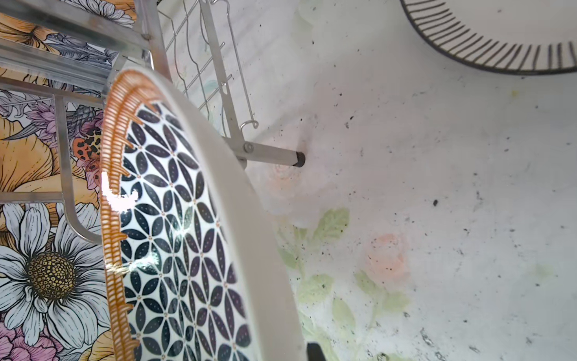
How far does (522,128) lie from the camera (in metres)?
0.183

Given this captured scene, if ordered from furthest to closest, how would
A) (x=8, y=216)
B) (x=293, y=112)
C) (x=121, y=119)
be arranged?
(x=8, y=216)
(x=293, y=112)
(x=121, y=119)

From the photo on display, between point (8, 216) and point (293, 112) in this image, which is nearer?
point (293, 112)

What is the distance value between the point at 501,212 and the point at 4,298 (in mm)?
836

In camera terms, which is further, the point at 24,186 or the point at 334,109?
the point at 24,186

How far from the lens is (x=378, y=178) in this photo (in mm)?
245

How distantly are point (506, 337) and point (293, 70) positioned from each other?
0.986 feet

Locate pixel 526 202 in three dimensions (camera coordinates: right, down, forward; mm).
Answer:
(163, 14, 179)

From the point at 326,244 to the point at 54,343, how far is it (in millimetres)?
695

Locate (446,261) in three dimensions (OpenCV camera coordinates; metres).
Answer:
(0.127, 0.062, 0.207)

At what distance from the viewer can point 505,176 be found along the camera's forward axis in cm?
18.7

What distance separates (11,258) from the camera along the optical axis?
21.53 inches

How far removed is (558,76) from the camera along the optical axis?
0.173 metres

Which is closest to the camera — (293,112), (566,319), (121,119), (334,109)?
(121,119)

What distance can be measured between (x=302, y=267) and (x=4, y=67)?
2.495 ft

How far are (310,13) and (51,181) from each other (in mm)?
675

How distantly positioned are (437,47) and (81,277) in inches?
31.58

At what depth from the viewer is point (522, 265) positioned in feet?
0.582

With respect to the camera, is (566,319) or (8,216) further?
(8,216)

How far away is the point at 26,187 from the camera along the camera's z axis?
587 mm

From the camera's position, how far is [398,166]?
9.22 inches

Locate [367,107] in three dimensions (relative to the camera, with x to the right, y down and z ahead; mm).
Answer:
(74, -62, 255)

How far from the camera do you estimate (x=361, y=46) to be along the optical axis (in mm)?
262
